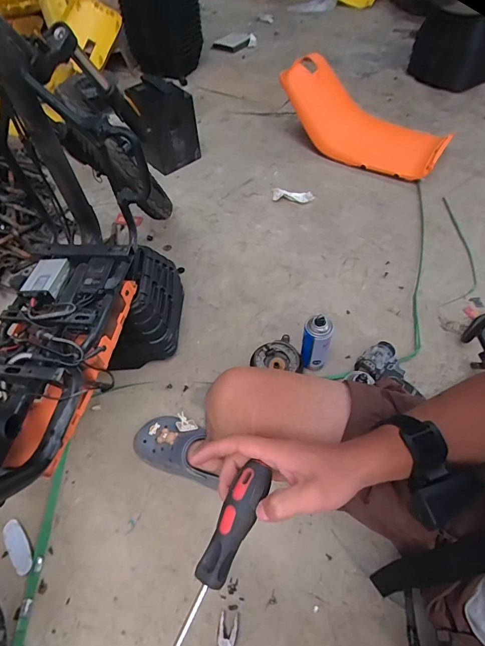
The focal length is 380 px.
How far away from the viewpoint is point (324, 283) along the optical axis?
1.148m

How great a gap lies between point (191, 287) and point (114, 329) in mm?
397

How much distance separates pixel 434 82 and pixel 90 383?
6.820ft

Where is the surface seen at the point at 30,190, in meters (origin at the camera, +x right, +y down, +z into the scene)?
(-0.449, -0.282, 0.801)

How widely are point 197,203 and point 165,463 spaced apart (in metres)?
0.955

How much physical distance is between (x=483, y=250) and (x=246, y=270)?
74.6 cm

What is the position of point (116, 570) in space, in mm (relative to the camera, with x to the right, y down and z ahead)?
(-241, 474, 724)

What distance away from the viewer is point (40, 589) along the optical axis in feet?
2.339

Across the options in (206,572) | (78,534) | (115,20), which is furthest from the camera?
(115,20)

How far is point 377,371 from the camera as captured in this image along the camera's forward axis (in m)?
0.896

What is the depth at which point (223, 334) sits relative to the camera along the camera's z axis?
1.027 metres

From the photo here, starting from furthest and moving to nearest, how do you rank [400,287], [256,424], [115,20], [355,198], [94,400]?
[115,20]
[355,198]
[400,287]
[94,400]
[256,424]

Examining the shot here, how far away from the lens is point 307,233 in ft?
4.140

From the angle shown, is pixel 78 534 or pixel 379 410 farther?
pixel 78 534

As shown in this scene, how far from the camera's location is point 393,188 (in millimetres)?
1401

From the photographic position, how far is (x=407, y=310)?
1.060m

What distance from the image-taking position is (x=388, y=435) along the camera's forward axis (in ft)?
1.198

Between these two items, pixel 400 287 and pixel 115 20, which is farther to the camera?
pixel 115 20

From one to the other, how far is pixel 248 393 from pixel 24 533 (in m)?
0.667

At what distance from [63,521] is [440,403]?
2.496 feet

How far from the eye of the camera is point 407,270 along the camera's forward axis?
3.795ft

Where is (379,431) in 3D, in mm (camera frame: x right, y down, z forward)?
(135, 107, 372)

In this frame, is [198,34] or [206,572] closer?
[206,572]
